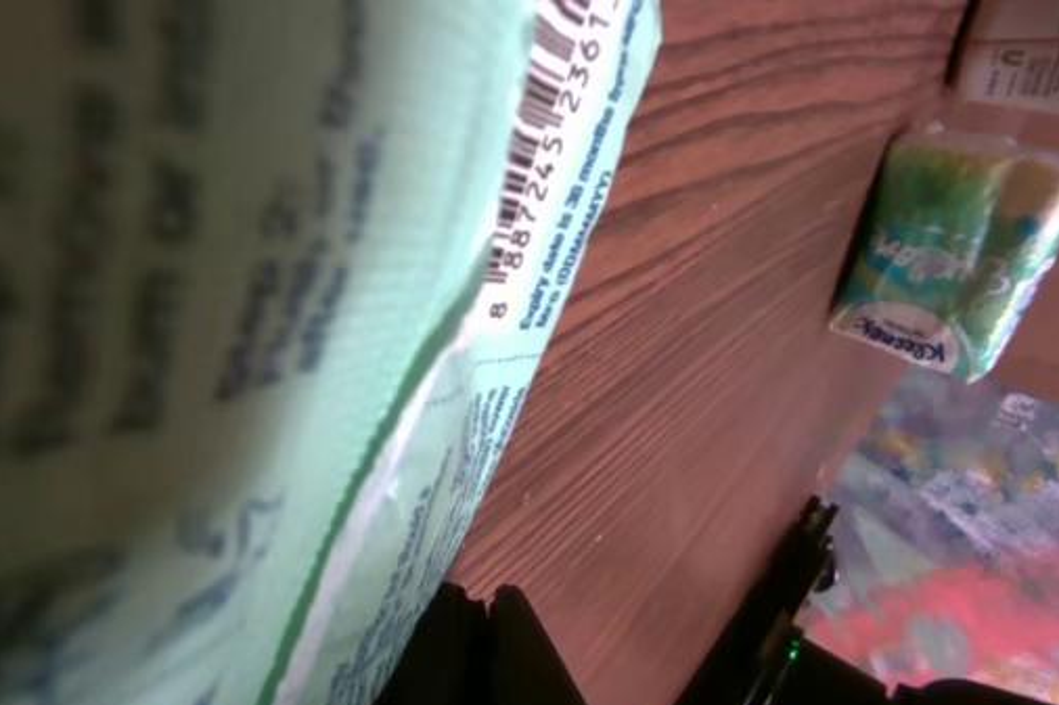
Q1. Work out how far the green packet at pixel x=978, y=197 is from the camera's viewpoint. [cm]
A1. The green packet at pixel x=978, y=197 has a depth from the camera of 20.1 centimeters.

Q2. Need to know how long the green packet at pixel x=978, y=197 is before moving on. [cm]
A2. Physically, the green packet at pixel x=978, y=197 is about 7.4 centimeters in length.

